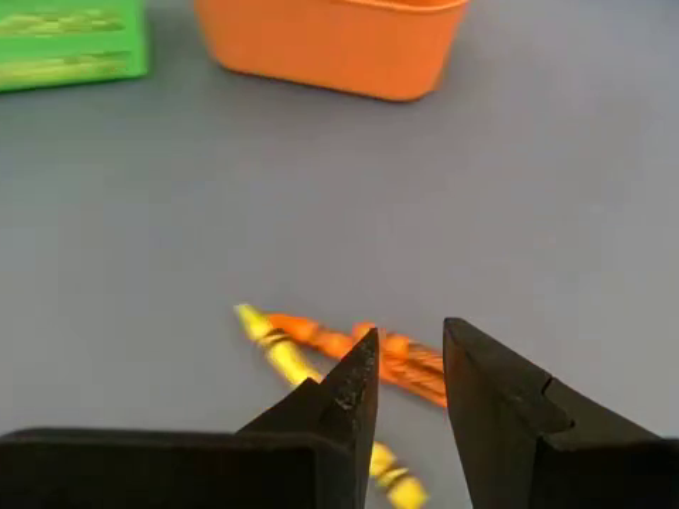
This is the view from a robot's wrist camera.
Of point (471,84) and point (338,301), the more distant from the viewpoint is point (471,84).
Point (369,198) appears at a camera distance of 8.4 inches.
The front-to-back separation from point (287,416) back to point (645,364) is 4.0 inches.
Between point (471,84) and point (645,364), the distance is 7.1 inches.
